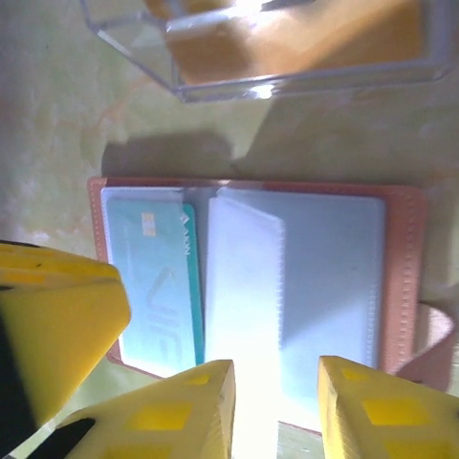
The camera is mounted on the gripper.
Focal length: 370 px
[request] Are the fingertips left or right of the teal credit card near column 157, row 287 from this viewpoint?
[reply] Right.
[request] Moving 0.2m along the pointing direction, do the gripper's fingertips undershoot the teal credit card near column 157, row 287? (yes/no)
[reply] No.
[request] Does the teal credit card near column 157, row 287 appear to the left or to the right of the open card holder near column 403, row 277 in the frame?
[reply] Left.
